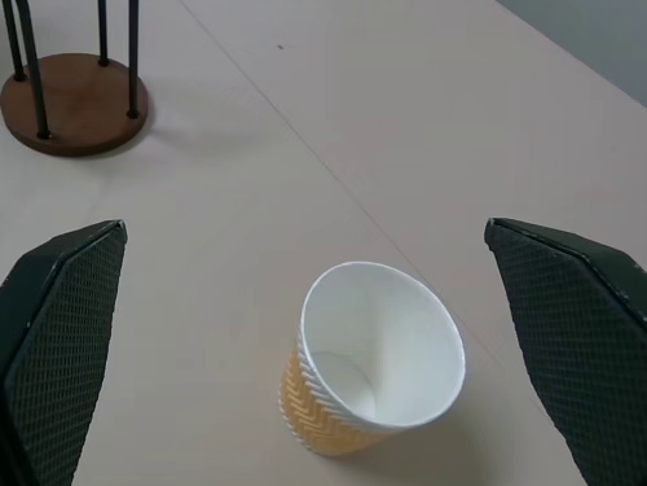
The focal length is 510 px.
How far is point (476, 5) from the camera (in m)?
0.63
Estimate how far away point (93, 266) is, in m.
0.09
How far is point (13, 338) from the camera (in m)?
0.06
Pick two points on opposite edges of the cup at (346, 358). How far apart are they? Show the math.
Real size ≈ 8.4 cm
Endpoints: (281, 384), (450, 317)
Size in the image = √((450 − 281)² + (384 − 317)²) = 182 px
